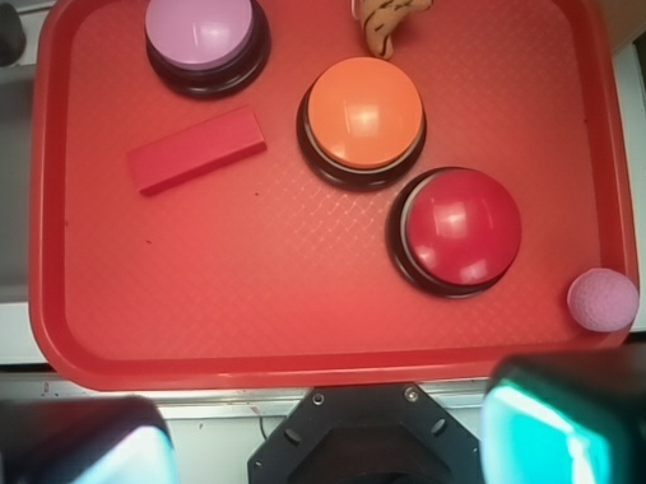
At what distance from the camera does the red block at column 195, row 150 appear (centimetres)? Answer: I'd estimate 29.4 centimetres.
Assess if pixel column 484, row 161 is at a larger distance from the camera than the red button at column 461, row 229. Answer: Yes
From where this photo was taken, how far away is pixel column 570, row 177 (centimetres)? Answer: That's 30.0 centimetres.
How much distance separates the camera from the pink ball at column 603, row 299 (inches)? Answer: The pink ball at column 603, row 299 sits about 9.9 inches away.
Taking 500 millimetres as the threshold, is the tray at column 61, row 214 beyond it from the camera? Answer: No
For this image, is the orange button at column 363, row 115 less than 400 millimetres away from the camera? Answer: Yes
